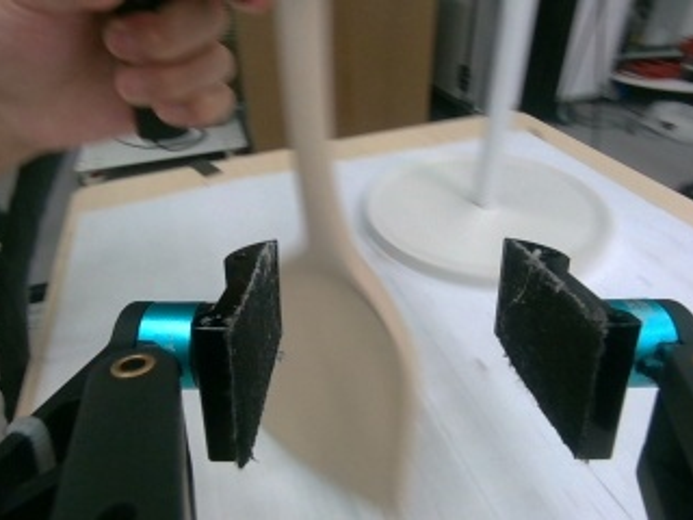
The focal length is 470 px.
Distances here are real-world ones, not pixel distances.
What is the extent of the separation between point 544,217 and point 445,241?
93 mm

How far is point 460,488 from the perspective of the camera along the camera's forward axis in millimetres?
226

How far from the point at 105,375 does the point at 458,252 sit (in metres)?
0.320

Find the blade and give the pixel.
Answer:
(343, 367)

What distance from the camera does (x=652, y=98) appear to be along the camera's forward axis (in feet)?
8.011

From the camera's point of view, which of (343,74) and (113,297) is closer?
(113,297)

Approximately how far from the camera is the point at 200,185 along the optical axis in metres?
0.492

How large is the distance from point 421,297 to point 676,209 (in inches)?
11.44

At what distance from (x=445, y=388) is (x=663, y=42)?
117.13 inches

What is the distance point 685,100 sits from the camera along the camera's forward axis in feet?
7.707

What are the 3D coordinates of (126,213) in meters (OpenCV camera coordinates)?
(-0.211, -0.045, 0.450)

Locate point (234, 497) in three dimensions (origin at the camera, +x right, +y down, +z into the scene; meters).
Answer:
(-0.054, 0.114, 0.226)

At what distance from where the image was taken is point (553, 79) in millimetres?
1303

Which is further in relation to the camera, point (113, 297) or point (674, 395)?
point (113, 297)

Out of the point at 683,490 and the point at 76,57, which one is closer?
the point at 683,490

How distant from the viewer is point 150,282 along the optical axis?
0.362 metres

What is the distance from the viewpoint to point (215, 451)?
77 millimetres

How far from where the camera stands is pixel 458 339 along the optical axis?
304 millimetres
